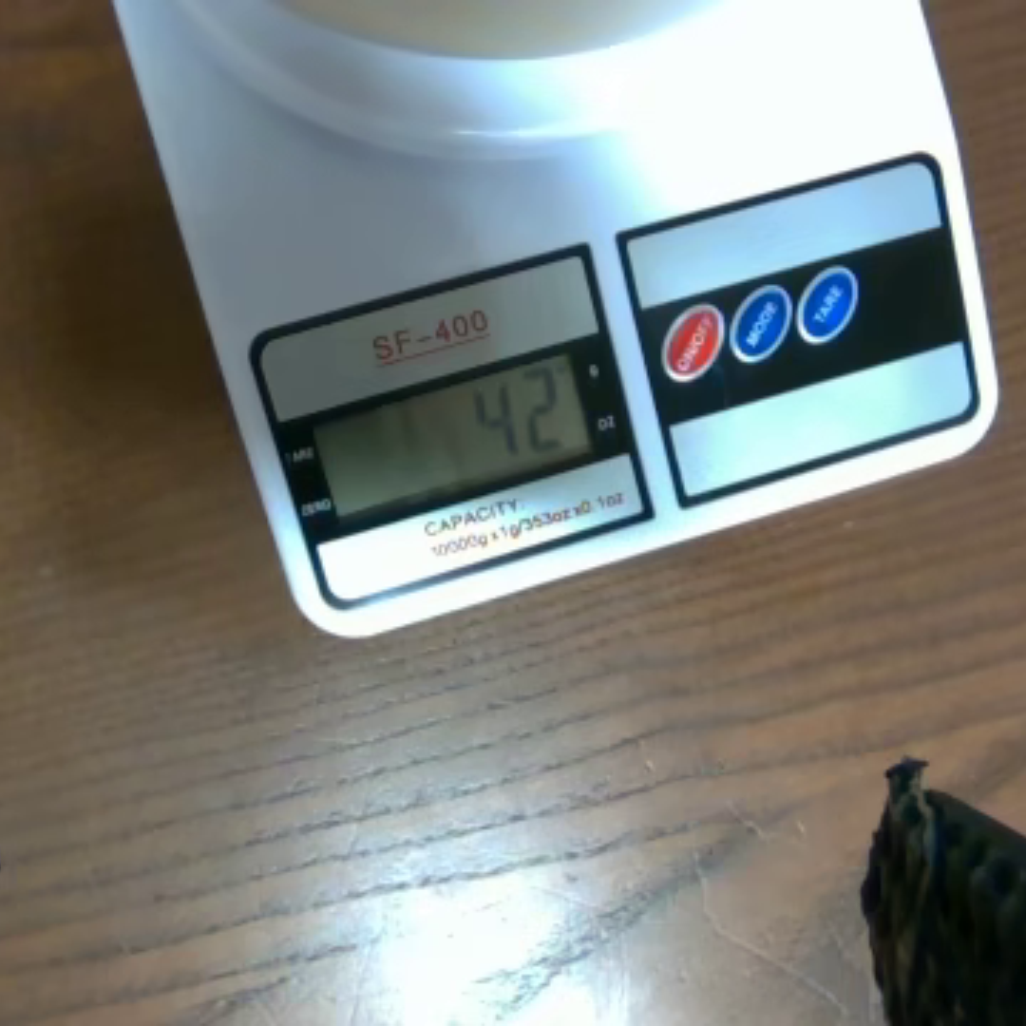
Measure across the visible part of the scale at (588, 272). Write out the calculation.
Real size ≈ 14.7 cm
Edge pixels: (211, 327), (948, 116)
Apparent size = √((948 − 211)² + (327 − 116)²) = 767 px
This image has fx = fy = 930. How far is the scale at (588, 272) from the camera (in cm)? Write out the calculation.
Distance from the camera = focal length × real size ÷ apparent size = 930 × 14.7 ÷ 767 = 17.8 cm
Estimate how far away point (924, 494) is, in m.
0.20
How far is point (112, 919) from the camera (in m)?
0.19
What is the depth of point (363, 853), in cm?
19.4
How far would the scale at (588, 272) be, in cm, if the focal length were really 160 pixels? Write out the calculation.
Distance from the camera = focal length × real size ÷ apparent size = 160 × 14.7 ÷ 767 = 3.1 cm
